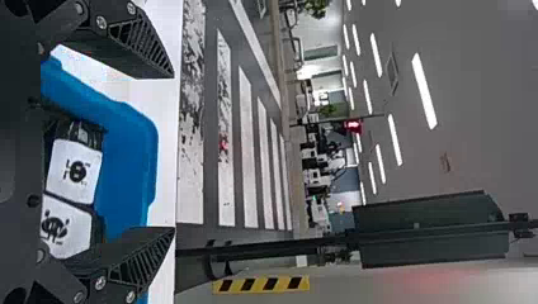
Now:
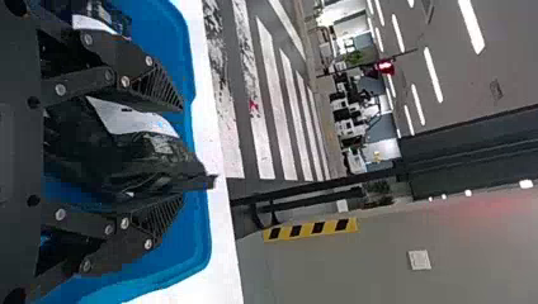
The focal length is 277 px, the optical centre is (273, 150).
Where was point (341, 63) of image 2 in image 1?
[315, 115]
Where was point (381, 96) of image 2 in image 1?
[348, 150]
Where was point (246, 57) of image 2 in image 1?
[223, 103]
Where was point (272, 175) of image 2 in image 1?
[232, 222]
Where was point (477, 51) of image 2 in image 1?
[431, 127]
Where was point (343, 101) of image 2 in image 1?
[312, 151]
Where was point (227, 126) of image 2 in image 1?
[194, 170]
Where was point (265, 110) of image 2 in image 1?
[235, 156]
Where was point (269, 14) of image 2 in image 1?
[252, 64]
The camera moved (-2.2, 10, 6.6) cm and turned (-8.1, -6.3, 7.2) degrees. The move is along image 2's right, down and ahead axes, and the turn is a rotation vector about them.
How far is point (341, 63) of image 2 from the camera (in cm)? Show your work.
Same point in image 1: (315, 115)
Lens distortion: small
With the camera's turn undone = (315, 115) rotated by (8.1, 6.3, -7.2) degrees = (341, 66)
Shift in y = 66 - 63 = 3 px, too small to triangulate
Estimated depth ≈ 862.3 cm
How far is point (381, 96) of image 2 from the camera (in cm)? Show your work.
Same point in image 1: (348, 150)
Lens distortion: small
With the camera's turn undone = (348, 150) rotated by (8.1, 6.3, -7.2) degrees = (380, 98)
Shift in y = 98 - 96 = 2 px, too small to triangulate
Estimated depth ≈ 973.5 cm
